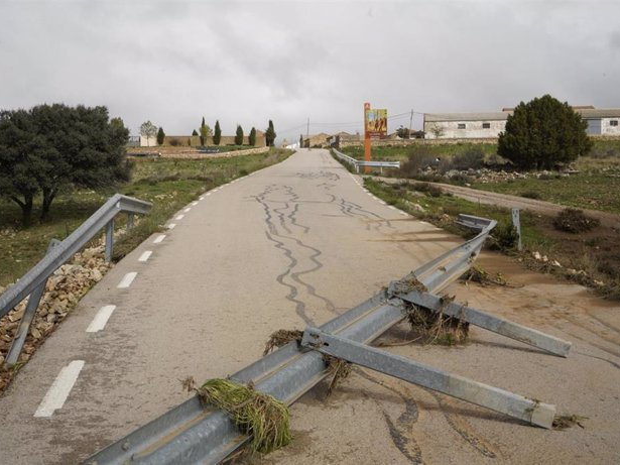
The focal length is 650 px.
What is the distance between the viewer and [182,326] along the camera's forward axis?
6.44m

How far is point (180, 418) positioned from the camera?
128 inches

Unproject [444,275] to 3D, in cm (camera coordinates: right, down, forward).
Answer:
(149, 48, 721)

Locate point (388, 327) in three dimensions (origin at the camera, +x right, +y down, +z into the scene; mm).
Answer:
(669, 806, 5504)

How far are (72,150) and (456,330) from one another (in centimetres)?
2793

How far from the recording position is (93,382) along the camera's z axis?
4900 mm

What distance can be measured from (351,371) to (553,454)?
1741 millimetres

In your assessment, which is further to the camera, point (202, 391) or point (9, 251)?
point (9, 251)

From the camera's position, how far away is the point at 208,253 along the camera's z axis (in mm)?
10911

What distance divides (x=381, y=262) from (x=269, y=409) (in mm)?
6810

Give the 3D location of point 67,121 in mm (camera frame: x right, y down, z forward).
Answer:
(-11934, -5447, 31442)

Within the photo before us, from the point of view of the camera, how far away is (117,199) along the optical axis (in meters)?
9.92

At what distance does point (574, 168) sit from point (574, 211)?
29938 millimetres

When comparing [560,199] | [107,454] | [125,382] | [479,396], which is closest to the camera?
[107,454]

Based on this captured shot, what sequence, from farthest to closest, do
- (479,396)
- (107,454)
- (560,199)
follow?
1. (560,199)
2. (479,396)
3. (107,454)

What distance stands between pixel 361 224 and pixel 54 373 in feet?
35.9

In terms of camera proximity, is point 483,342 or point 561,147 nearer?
point 483,342

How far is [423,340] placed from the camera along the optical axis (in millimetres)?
5981

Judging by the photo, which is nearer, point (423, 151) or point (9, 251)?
point (9, 251)

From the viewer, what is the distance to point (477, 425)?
13.7 ft

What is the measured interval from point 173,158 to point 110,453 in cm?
7187

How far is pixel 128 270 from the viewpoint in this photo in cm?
938

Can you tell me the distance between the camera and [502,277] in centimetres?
889
